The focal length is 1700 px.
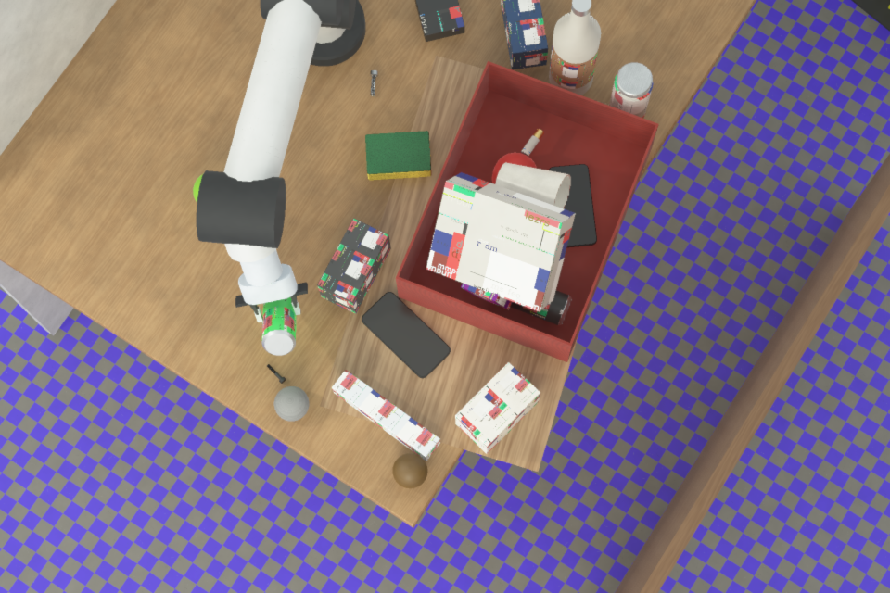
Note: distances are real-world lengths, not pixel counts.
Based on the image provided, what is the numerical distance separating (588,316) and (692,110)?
0.521 metres

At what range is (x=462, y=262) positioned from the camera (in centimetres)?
269.9

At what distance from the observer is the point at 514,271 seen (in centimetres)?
266.4

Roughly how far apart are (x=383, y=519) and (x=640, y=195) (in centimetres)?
88.8

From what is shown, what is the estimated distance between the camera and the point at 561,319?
9.078 feet

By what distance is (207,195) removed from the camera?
8.303ft

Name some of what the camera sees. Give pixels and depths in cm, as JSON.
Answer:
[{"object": "ball", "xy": [410, 471], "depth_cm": 269.8}, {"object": "box", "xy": [354, 266], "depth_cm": 276.0}]

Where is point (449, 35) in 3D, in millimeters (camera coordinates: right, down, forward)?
(7, -452, 2942)

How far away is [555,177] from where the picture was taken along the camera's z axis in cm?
271.9

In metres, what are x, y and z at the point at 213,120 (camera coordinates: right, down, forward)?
(-0.396, -0.301, 2.914)

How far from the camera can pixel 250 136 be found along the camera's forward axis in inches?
100.68

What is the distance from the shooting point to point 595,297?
11.875 feet

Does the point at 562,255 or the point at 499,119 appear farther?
the point at 499,119

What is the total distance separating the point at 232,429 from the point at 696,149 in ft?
3.833

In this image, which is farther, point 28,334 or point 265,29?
point 28,334

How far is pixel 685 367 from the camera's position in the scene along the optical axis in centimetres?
357.8

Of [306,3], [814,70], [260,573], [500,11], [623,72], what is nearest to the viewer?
[306,3]

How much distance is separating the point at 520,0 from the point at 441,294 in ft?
1.791
